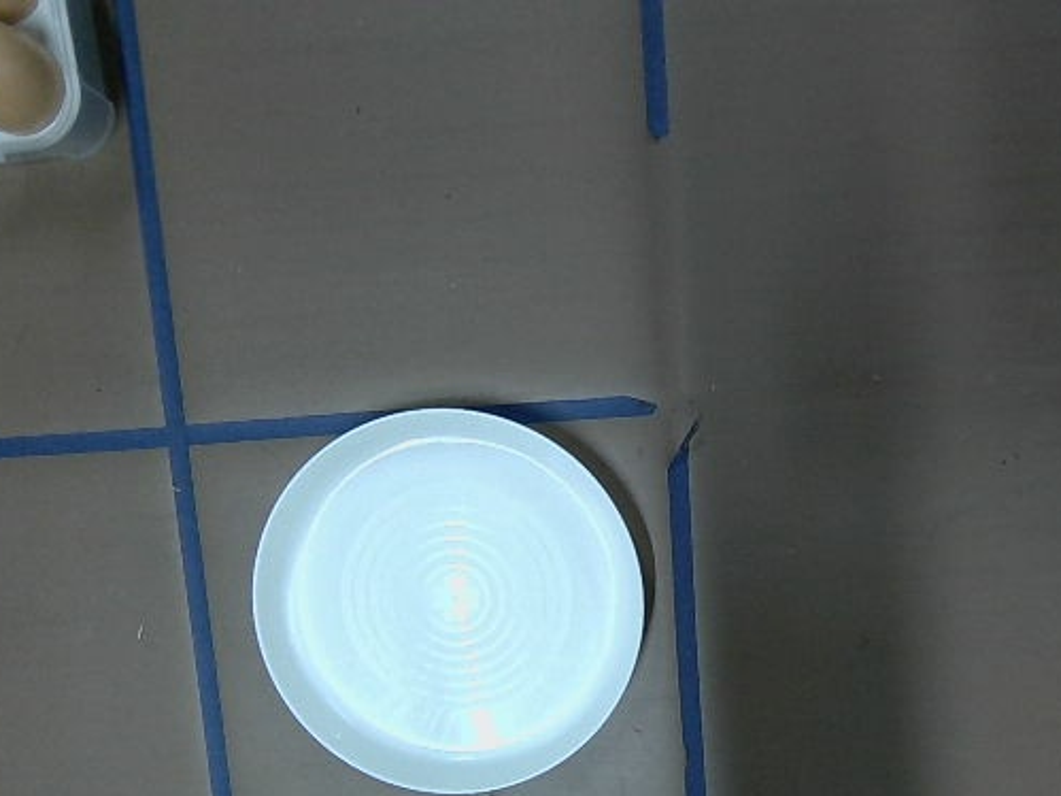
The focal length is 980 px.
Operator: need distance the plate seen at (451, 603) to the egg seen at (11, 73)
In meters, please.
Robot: My estimate is 0.291 m.
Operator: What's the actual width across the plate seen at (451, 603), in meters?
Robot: Just about 0.187 m.
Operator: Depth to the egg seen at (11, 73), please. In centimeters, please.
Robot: Depth: 40.6 cm.
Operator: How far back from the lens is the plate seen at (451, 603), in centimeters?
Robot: I'd estimate 47.5 cm.
